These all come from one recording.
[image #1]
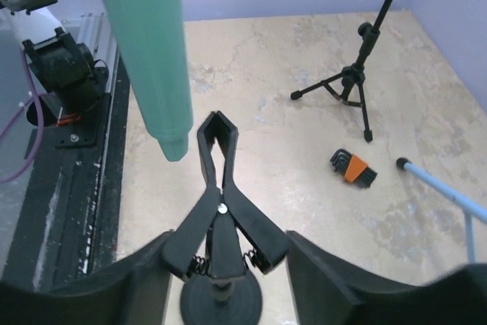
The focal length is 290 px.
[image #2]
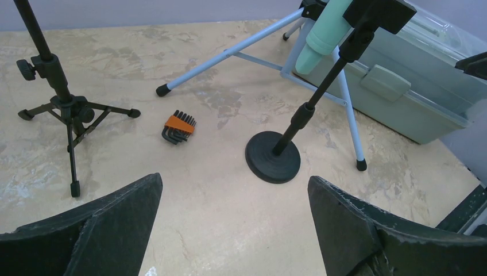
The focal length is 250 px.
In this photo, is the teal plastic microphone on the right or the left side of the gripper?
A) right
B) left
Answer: A)
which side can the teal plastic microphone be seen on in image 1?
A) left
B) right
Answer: A)
